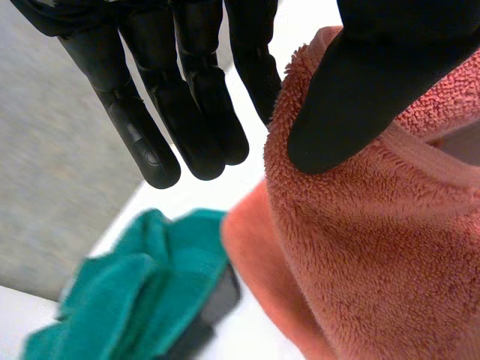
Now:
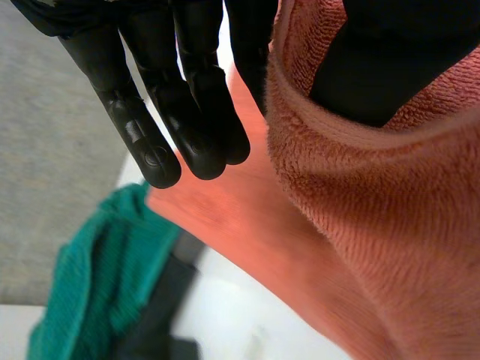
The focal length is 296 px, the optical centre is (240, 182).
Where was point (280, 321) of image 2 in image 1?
out of view
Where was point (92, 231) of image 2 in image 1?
[137, 277]
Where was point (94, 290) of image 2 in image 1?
[122, 334]
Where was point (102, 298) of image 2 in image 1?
[126, 341]
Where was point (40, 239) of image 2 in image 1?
[46, 227]
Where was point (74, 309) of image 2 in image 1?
[99, 347]
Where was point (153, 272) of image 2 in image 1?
[179, 329]
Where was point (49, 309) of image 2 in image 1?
[70, 335]
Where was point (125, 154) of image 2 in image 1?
hidden
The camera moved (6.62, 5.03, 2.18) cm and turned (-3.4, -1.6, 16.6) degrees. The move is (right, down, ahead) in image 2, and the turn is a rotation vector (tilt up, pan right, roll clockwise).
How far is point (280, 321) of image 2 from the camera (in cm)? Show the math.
Match in image 1: out of view, so can't triangulate
Depth by eye ≈ 20.1 cm
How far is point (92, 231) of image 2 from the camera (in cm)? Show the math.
Match in image 1: (137, 277)
Lens distortion: small
With the camera's turn undone = (137, 277) rotated by (3.4, 1.6, -16.6) degrees = (176, 281)
Disparity in x = 176 - 92 = 84 px
Pixels from centre = 176 - 240 = -64 px
Depth = (focal length · move right - pixels from centre · move ahead) / disparity = (296 · 6.62 - (-64) · 2.18) / 84 = (1959.52 - (-139.52)) / 84 = 2099.04 / 84 = 25.0 cm
